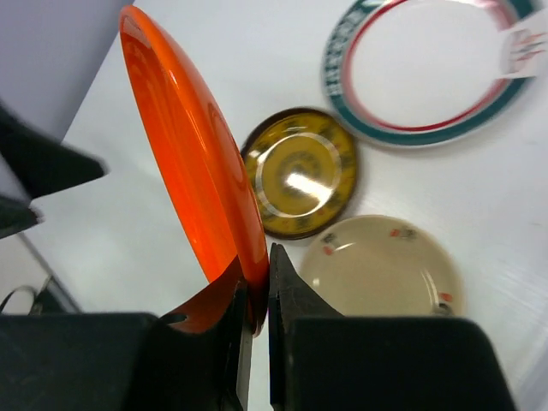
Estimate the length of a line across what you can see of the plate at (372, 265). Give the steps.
Actual span ≈ 14.0 cm
Opposite edges: (301, 265), (453, 265)
Span in pixels = 453 − 301 = 152 px
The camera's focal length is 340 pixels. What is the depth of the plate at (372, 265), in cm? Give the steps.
Depth = focal length × actual span ÷ span in pixels = 340 × 14.0 ÷ 152 = 31.3 cm
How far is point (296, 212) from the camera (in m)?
0.369
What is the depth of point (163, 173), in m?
0.211
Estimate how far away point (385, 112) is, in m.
0.346
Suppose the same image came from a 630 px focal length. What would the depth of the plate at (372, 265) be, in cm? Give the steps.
Depth = focal length × actual span ÷ span in pixels = 630 × 14.0 ÷ 152 = 58.0 cm
